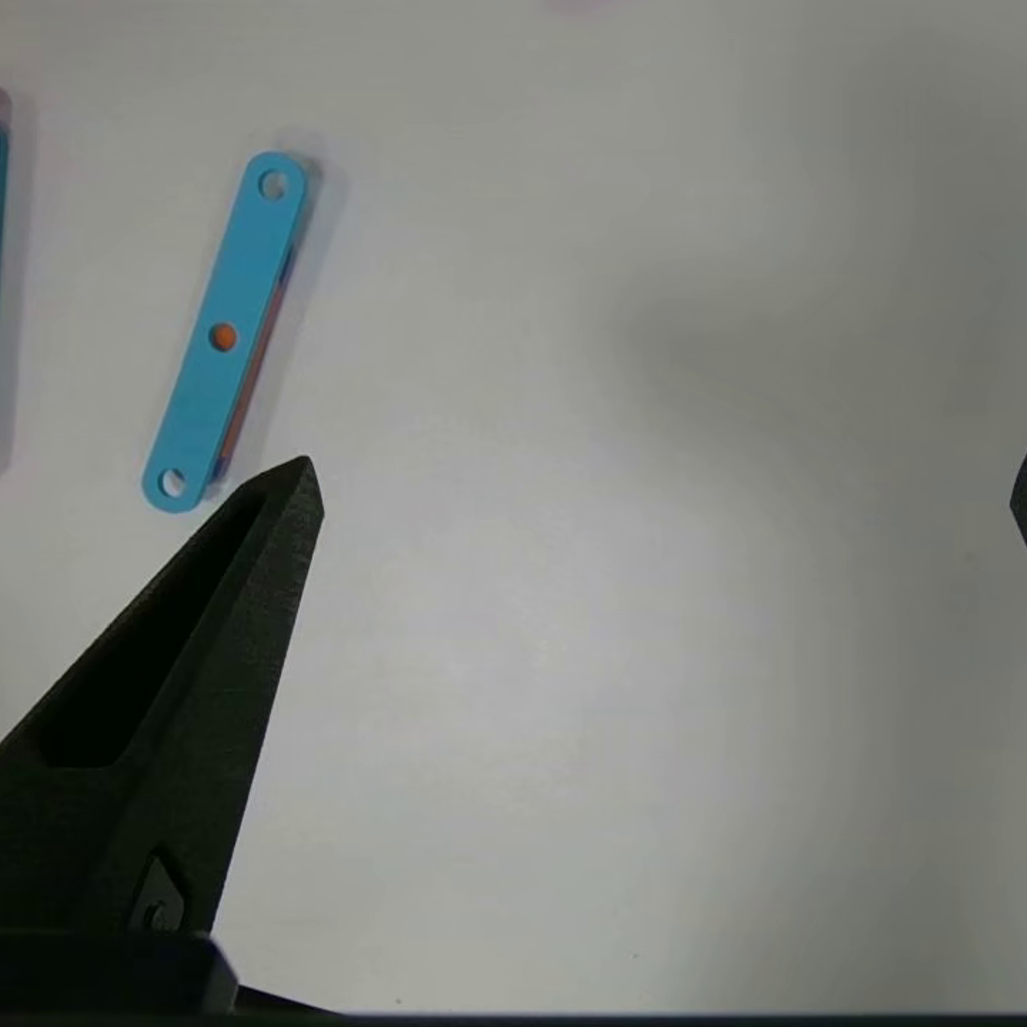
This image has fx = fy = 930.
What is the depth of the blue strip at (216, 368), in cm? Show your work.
Physical size ≈ 11.8 cm
Edges: (170, 511), (287, 156)
Size in the image = sqrt((287 - 170)^2 + (511 - 156)^2) = 374 px
Depth = focal length * physical size / size in the image = 930 * 11.8 / 374 = 29.3 cm
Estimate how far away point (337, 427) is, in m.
0.307
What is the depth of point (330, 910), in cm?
32.6
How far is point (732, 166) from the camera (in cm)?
28.9
